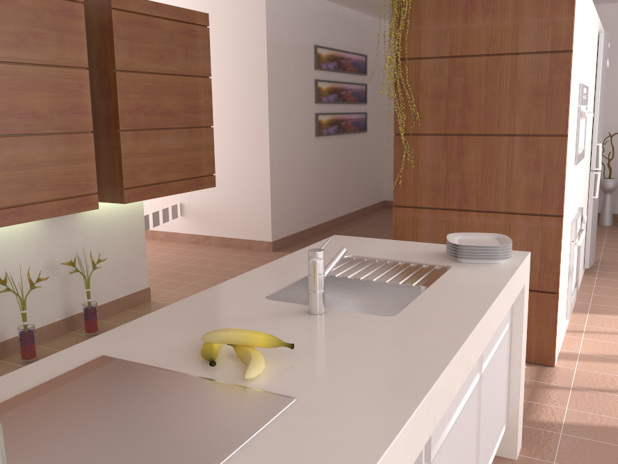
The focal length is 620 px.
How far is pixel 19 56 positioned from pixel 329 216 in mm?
4420

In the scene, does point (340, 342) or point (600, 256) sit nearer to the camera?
point (340, 342)

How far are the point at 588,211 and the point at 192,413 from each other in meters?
4.46

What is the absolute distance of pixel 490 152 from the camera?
3.15 m

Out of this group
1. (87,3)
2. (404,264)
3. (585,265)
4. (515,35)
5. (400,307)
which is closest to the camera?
(400,307)

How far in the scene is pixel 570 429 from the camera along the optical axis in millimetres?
2583

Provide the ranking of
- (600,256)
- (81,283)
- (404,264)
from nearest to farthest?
(404,264)
(81,283)
(600,256)

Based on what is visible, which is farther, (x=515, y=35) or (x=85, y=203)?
(x=85, y=203)

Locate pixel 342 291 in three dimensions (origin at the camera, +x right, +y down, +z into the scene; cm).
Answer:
(11, 20, 204)

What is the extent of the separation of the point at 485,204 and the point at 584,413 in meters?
1.11

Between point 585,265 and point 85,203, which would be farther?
point 585,265

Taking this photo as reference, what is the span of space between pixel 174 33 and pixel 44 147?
1.24 metres

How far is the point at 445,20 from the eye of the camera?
3140 mm

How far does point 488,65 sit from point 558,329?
56.3 inches

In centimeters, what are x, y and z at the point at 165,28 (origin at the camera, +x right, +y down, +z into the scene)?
(-90, -127, 386)

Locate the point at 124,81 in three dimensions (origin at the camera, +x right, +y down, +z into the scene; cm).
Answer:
(-107, -87, 359)

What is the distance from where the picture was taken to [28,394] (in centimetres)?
120

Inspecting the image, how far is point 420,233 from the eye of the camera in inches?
134

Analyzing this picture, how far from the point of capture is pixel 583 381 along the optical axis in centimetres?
303

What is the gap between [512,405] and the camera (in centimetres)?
234

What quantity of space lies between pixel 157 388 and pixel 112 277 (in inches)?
122

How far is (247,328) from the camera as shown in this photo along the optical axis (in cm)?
155

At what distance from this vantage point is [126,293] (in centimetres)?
428
